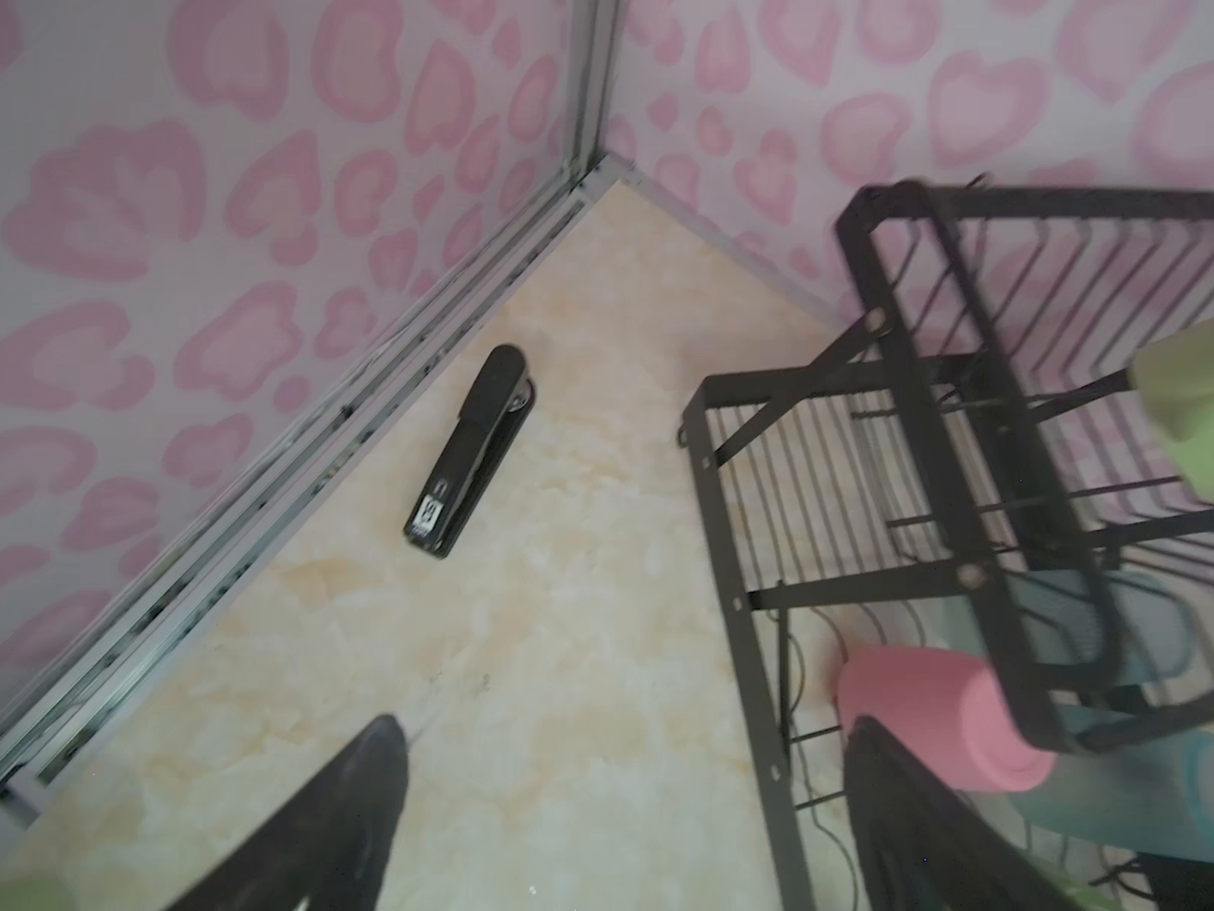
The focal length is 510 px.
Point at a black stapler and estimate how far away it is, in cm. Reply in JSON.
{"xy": [470, 453], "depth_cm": 35.4}
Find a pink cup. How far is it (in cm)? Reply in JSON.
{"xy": [936, 711], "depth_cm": 28.9}
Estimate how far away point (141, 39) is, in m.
0.212
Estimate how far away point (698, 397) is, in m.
0.388
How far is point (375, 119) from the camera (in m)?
0.333
